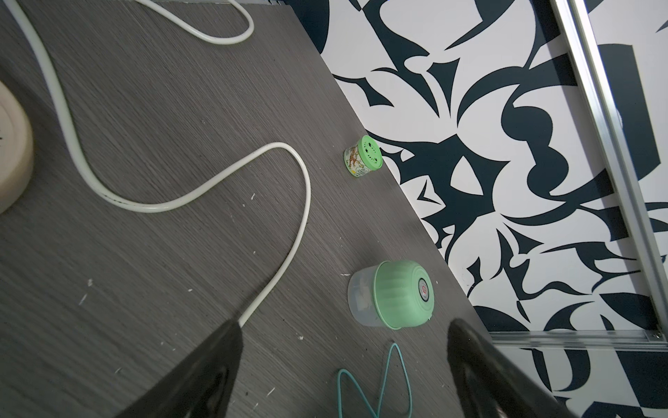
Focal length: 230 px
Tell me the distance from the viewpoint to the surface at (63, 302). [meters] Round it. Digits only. 0.16
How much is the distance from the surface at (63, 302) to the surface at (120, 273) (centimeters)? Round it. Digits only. 3
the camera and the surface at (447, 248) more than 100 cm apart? Nope
